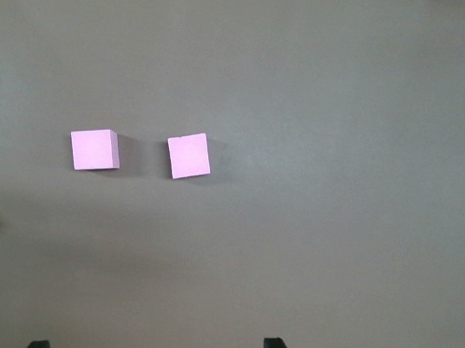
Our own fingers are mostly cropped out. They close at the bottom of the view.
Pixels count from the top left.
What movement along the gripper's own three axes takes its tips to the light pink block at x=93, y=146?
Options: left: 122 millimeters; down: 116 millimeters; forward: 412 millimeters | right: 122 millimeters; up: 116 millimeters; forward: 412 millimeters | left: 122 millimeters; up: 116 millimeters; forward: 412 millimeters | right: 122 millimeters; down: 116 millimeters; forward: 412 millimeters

left: 122 millimeters; up: 116 millimeters; forward: 412 millimeters

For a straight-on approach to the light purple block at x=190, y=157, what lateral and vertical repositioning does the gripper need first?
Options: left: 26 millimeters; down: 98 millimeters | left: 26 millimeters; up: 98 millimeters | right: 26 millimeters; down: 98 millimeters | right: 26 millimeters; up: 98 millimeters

right: 26 millimeters; up: 98 millimeters

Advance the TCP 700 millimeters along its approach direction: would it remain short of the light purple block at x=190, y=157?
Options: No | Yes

No

